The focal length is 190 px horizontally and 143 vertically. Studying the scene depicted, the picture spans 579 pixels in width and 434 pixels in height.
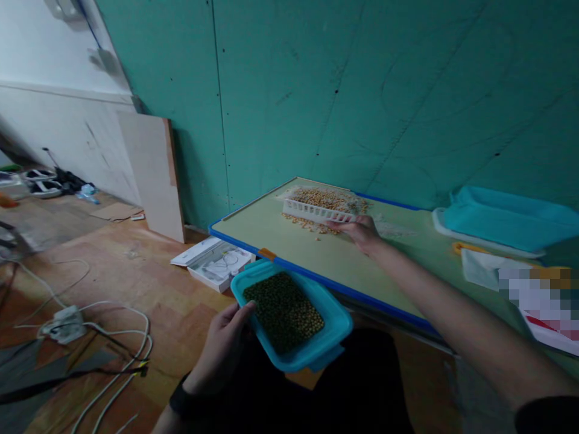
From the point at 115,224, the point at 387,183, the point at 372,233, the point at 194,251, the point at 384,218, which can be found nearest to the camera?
the point at 372,233

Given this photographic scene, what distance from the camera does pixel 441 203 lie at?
59.8 centimetres

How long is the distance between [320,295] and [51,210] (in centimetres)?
241.4

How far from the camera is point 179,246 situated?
1253 mm

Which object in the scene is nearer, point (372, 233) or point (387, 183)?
point (372, 233)

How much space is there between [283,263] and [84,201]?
2.310m

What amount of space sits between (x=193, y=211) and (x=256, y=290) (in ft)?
3.558

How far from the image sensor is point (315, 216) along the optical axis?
39.9 cm

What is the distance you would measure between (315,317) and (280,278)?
0.118 meters

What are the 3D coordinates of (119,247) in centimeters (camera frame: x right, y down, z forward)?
(-114.0, 27.0, 116.8)

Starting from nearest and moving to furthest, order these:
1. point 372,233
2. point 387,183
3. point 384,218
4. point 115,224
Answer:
1. point 372,233
2. point 384,218
3. point 387,183
4. point 115,224

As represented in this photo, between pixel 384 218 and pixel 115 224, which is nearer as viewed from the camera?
pixel 384 218

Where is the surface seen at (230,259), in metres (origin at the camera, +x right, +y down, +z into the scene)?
(-0.355, 0.336, 1.097)

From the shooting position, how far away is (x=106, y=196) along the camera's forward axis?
5.625ft

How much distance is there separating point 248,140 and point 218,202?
515 mm

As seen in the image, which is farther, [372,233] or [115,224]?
[115,224]

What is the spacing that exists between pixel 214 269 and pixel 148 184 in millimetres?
754

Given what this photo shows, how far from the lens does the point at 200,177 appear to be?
0.972m

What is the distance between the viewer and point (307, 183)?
0.653 metres

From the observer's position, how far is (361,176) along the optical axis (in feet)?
2.065

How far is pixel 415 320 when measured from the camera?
0.947 feet

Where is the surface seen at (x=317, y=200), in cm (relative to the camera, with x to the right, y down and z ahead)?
(7.7, -6.2, 54.5)

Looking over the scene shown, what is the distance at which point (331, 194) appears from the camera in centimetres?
58.1
